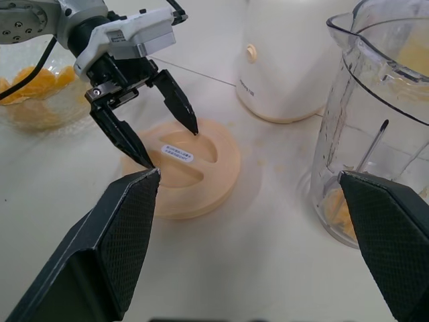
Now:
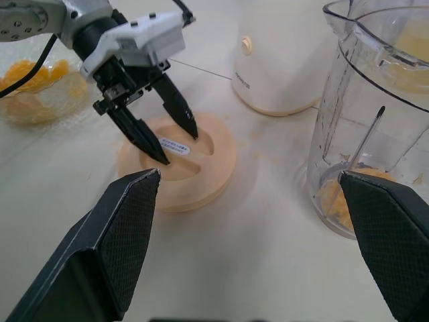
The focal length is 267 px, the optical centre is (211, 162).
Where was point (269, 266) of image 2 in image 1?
[272, 276]
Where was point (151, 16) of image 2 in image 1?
moved
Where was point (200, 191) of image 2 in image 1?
[203, 199]
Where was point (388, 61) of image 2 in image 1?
[391, 76]
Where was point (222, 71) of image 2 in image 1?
[226, 78]
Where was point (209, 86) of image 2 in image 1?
[213, 93]
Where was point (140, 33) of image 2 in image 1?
moved
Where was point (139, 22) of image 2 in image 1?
moved
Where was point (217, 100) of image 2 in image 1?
[221, 107]
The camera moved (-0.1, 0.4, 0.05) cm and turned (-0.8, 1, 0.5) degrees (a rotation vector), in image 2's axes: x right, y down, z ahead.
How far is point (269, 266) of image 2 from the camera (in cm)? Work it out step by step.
Match in image 1: (272, 276)
Lens distortion: small
Corrected for the turn = (272, 276) rotated by (0.8, -1, -0.5) degrees = (268, 271)
Shift in y = 271 - 266 = 5 px, too small to triangulate
Depth: about 22.9 cm
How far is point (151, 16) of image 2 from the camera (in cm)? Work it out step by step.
Match in image 1: it moved, so can't triangulate
Depth: about 19.1 cm
